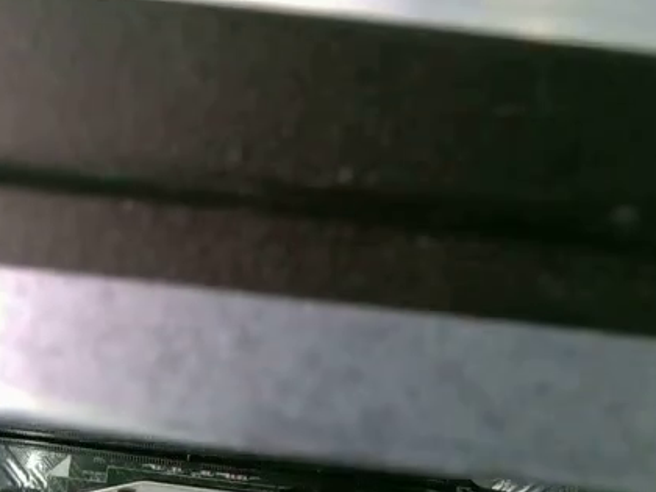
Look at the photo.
From the camera's viewpoint, is the surface at (417, 489) closer in than the surface at (469, 10)? Return JSON. Answer: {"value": true}
Could you check if the surface at (72, 452) is closer to the camera than 300 mm? Return JSON. Answer: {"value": true}
How far is the surface at (469, 10) away from the surface at (127, 472)? Use mm. Return JSON. Answer: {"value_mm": 180}
Quick one: depth of the surface at (85, 452)? Use mm. Return JSON. Answer: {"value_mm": 165}
Is the surface at (119, 459) in excess of 130 mm from the lens? Return JSON. Answer: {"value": true}
What distance is the surface at (100, 439) from the camera at? Use mm. Return JSON. Answer: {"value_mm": 165}
